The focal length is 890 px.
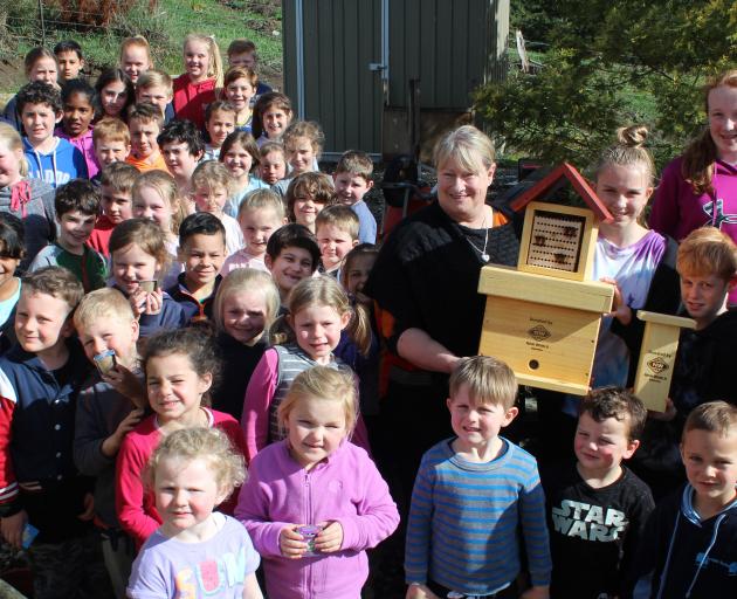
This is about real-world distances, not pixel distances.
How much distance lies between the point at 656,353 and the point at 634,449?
0.37 metres

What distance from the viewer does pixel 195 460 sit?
2.82m

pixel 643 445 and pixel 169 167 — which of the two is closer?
pixel 643 445

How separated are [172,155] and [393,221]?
1594mm

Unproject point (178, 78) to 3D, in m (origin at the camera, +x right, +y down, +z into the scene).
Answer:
(-1.64, -1.90, 7.70)

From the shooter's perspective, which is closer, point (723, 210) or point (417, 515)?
point (417, 515)

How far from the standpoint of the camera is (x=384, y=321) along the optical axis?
367 centimetres

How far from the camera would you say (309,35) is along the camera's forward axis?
13352 millimetres

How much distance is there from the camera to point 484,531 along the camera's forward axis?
316 centimetres

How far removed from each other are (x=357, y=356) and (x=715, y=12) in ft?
14.3

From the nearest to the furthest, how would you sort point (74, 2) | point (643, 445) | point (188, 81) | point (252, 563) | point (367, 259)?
point (252, 563) < point (643, 445) < point (367, 259) < point (188, 81) < point (74, 2)

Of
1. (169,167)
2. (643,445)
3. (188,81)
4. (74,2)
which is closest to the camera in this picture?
(643,445)

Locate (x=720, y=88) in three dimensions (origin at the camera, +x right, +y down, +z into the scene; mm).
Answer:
(1522, -914, 3859)

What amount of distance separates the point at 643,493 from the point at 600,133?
199 inches

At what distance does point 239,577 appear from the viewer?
2846 millimetres

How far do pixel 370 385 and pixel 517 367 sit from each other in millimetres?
744

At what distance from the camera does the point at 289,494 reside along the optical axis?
3123mm

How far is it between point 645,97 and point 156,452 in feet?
33.8

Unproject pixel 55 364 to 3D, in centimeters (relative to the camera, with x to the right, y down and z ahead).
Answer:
(-128, 27, 365)

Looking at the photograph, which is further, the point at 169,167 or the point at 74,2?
the point at 74,2

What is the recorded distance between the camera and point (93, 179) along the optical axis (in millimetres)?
5930

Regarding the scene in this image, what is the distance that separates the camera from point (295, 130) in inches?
247

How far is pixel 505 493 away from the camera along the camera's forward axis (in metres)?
3.15
